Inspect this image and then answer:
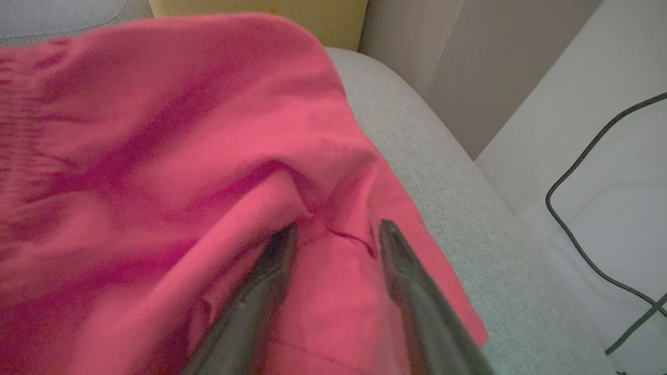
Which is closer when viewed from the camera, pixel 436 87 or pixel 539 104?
pixel 436 87

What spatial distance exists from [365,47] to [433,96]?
165 mm

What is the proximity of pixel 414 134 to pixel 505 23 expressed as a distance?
0.652 feet

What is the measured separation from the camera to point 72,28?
321 mm

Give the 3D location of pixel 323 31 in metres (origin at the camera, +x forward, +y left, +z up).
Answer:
(0.376, 0.015, 0.262)

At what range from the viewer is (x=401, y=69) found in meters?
0.371

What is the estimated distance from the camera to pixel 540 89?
0.393 metres

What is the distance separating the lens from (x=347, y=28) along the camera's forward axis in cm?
38.7

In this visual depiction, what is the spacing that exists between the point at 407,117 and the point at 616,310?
1.137 feet

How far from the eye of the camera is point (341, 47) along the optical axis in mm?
407

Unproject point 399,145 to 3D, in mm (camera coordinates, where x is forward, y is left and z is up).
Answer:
(217, -56, 53)

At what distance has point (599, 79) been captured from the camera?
1.055 feet

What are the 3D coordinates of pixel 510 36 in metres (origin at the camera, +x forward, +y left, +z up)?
(0.300, -0.214, 0.208)

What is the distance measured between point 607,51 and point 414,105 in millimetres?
289

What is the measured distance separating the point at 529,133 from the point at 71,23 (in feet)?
2.291

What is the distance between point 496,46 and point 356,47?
0.209 meters

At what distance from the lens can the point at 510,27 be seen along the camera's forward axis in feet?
0.950

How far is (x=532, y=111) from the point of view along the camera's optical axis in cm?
41.0

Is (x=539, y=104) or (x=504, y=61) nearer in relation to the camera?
(x=504, y=61)

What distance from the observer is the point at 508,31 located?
0.966 feet
